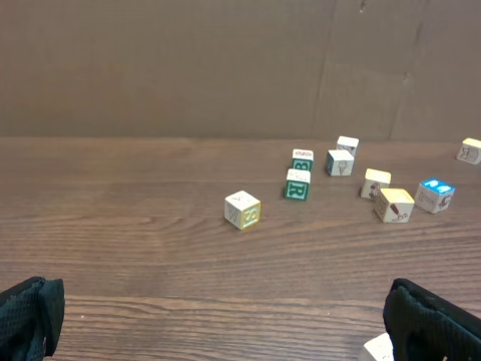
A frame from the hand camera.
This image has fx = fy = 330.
Operator: will need to grip the blue-lettered cube seen at 341,159, how wide is it
Robot: 3.8 centimetres
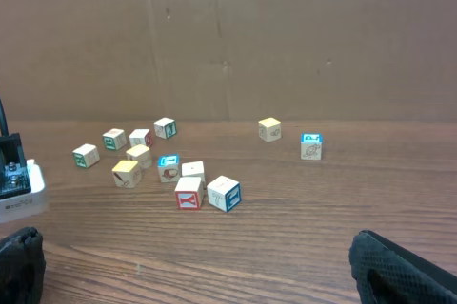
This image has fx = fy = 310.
Operator: will need to grip the Y-printed cube seen at 224,186, how wide is it
Robot: 4.1 centimetres
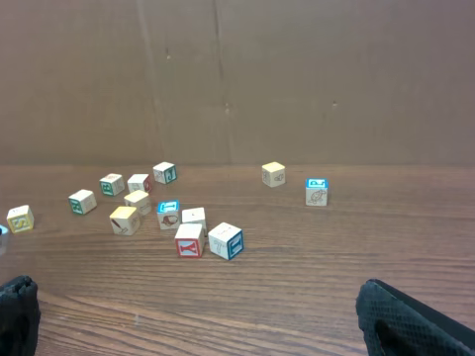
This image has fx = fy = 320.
Operator: will need to grip the pale cube seen at 226,233, how wide is it
Robot: 4.7 centimetres
